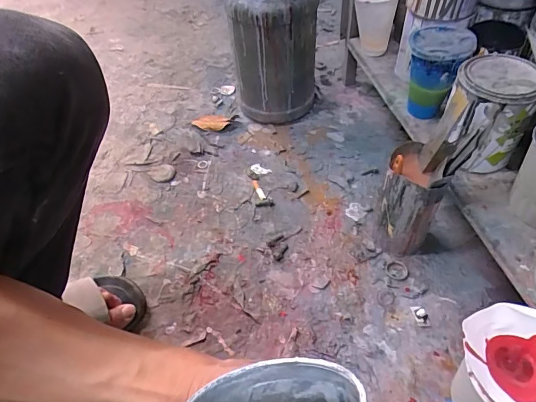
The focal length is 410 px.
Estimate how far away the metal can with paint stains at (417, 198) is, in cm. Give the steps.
Edges: (423, 144), (390, 254)
True size ~ 17.2 cm
Apparent size = sqrt((423 - 390)**2 + (254 - 144)**2) = 115 px
Depth = focal length * true size / apparent size = 410 * 17.2 / 115 = 61.3 cm
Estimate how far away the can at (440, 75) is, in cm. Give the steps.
Edges: (436, 26), (436, 118)
True size ~ 14.6 cm
Apparent size = 118 - 26 = 92 px
Depth = focal length * true size / apparent size = 410 * 14.6 / 92 = 65.1 cm
